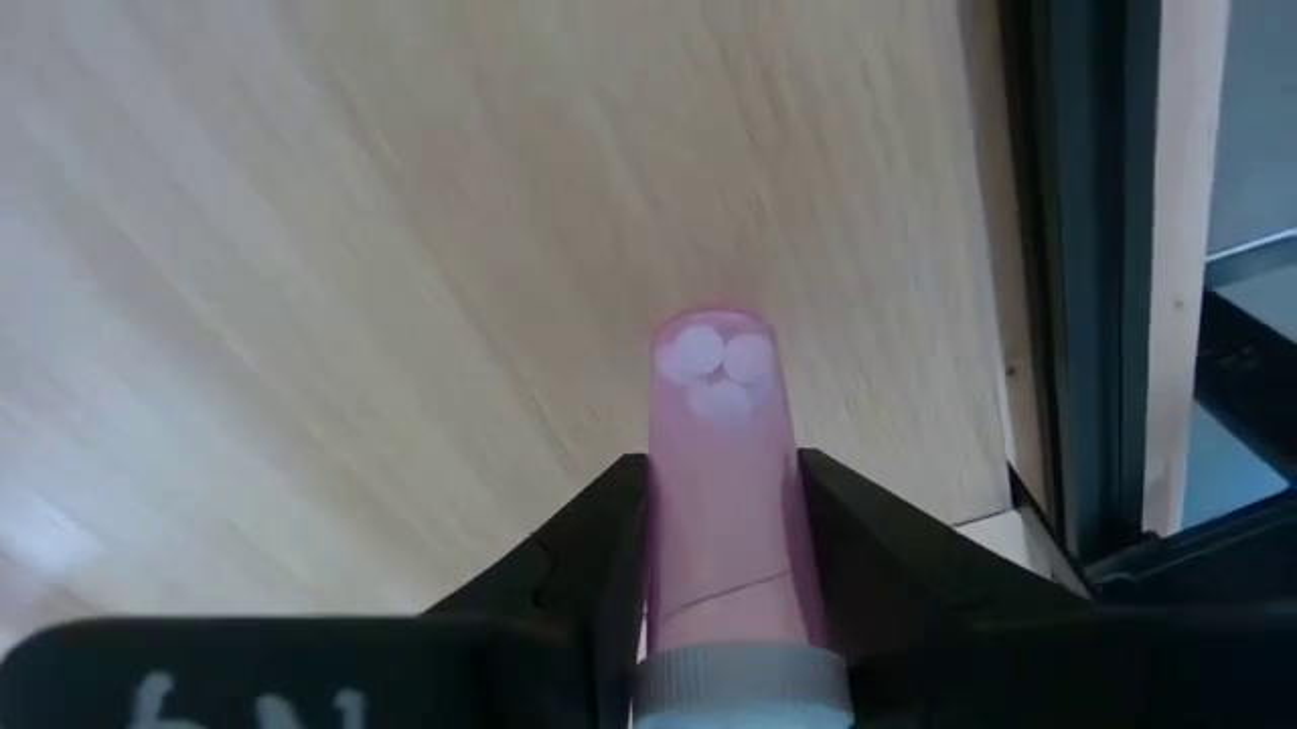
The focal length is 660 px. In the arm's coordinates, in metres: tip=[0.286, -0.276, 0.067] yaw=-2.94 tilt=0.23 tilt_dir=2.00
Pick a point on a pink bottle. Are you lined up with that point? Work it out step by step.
Pink bottle: at (740, 669)
Spot straight below the gripper: (699, 389)
Error right in the picture ≈ -0.003 m
Error up in the picture ≈ 0.009 m, ignoring height (the point only appears below the landing spot because of the viewpoint)
Picture right, in the arm's axes = (cos(yaw), sin(yaw)) = (cos(-2.94), sin(-2.94)) = (-0.980, -0.200)
Picture up, in the arm's axes = (-sin(yaw), cos(yaw)) = (0.200, -0.980)
Move = error right · picture right + error up · picture up = -0.003 · (-0.980, -0.200) + 0.009 · (0.200, -0.980) = (0.005, -0.008) m
Target = tip + move = (0.286, -0.276) + (0.005, -0.008) = (0.291, -0.284) m
Distance to move = √(0.005² + (-0.008)²) = 0.009 m
Lined up (within 0.02 m)? 0.009 < 0.02, so yes
